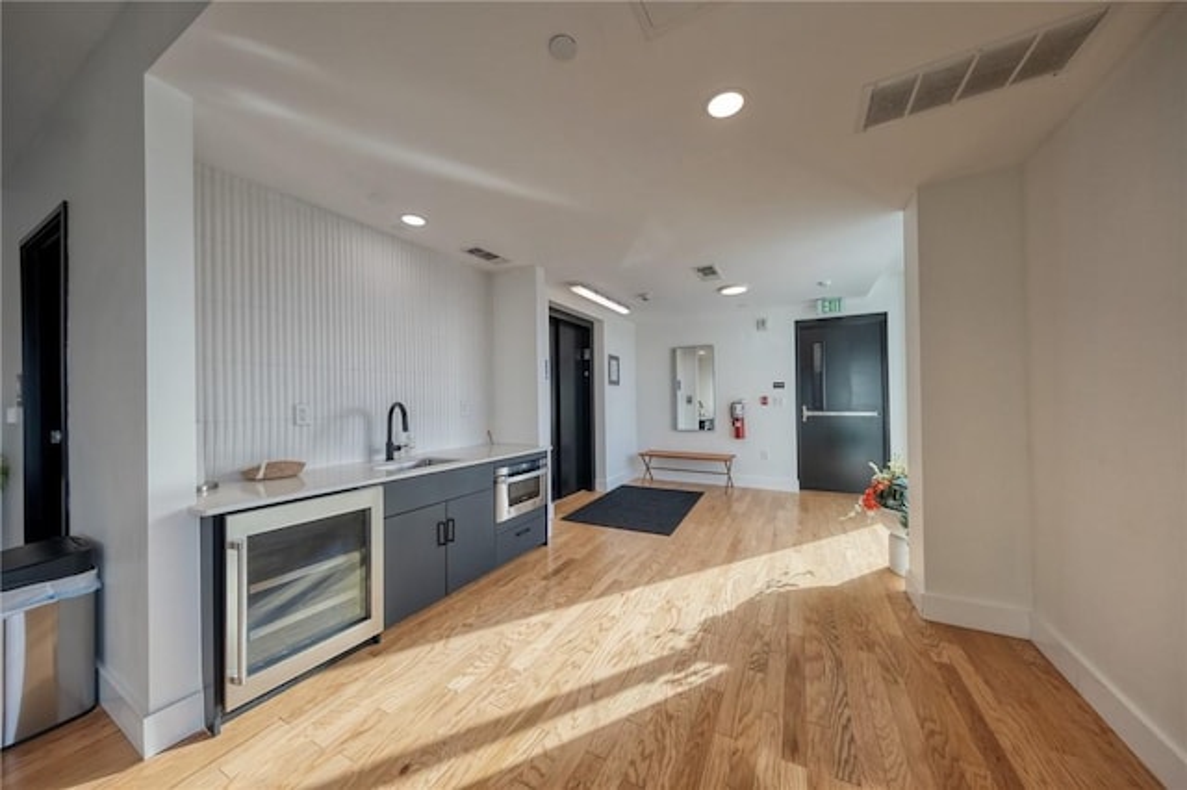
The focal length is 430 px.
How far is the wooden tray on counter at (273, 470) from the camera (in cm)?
214.6
